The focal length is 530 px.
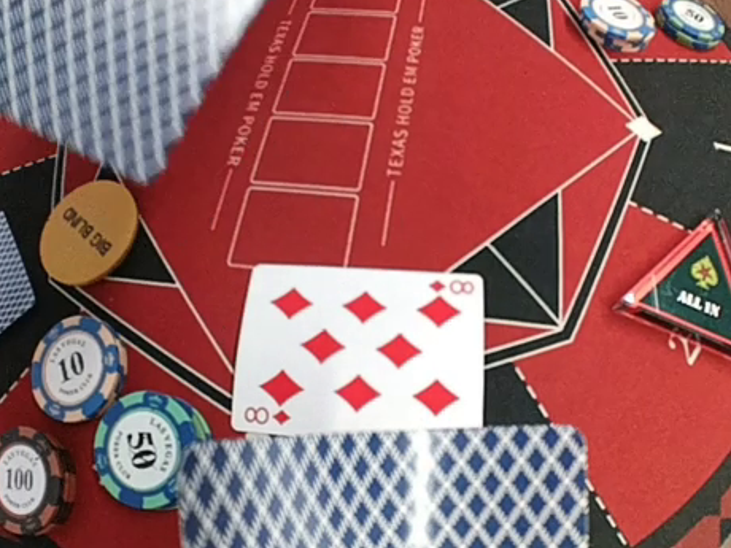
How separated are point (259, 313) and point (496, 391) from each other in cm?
8.8

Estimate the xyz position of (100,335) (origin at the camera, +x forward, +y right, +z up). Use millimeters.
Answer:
(180, -98, -21)

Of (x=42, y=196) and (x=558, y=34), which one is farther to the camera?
(x=558, y=34)

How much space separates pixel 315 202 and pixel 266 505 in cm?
15.6

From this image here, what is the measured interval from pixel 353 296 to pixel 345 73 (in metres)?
0.110

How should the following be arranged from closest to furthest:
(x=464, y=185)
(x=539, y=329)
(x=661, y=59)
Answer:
(x=539, y=329) → (x=464, y=185) → (x=661, y=59)

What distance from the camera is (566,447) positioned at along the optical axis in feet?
0.222

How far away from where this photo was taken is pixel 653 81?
0.229 m

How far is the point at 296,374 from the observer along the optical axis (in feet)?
0.589

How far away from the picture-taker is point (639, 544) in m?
0.148

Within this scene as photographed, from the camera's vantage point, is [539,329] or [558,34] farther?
[558,34]

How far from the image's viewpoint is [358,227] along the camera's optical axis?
202 mm

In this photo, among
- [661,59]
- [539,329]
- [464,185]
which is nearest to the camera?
[539,329]

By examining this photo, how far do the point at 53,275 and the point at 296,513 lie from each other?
7.32 inches

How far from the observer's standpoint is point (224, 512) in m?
0.062

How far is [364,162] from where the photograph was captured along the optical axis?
21.4 centimetres

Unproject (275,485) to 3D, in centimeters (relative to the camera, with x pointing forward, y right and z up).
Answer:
(6.3, -1.2, -2.6)

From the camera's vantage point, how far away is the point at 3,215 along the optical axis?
217 millimetres

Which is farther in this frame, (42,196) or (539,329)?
(42,196)

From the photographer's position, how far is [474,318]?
184 millimetres

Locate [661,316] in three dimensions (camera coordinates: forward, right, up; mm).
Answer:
(175, 108, -15)

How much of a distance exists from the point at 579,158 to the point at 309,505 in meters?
0.194

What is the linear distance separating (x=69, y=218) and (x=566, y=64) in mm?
238
